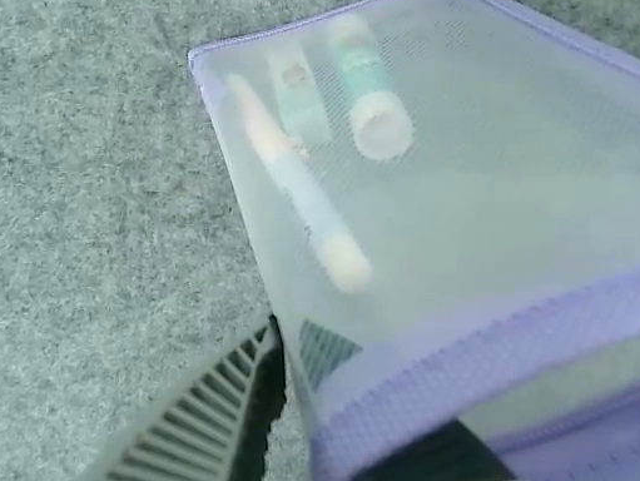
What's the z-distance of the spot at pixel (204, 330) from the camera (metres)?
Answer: roughly 0.257 metres
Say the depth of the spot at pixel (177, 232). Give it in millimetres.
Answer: roughly 256 millimetres
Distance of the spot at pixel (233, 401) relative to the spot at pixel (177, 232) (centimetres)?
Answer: roughly 16.6 centimetres
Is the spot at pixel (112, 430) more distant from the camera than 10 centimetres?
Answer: yep
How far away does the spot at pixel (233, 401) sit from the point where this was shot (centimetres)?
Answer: roughly 10.1 centimetres
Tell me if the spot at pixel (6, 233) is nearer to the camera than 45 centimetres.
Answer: yep
